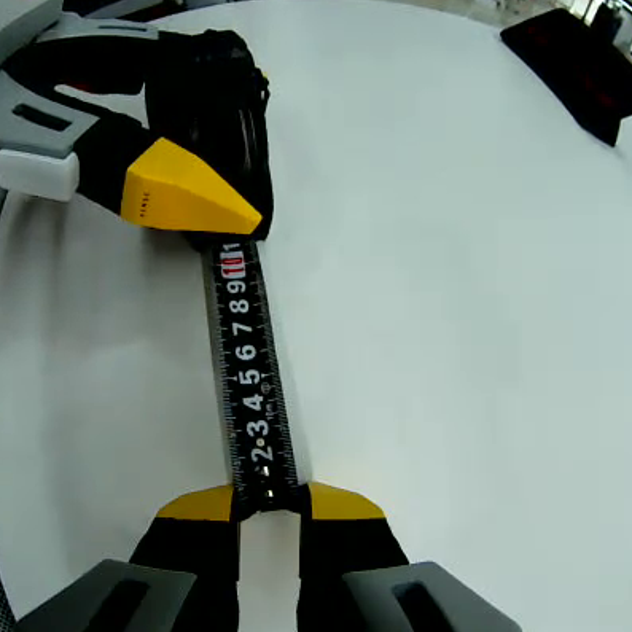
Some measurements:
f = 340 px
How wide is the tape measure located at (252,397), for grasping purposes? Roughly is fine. Just about 2 cm.
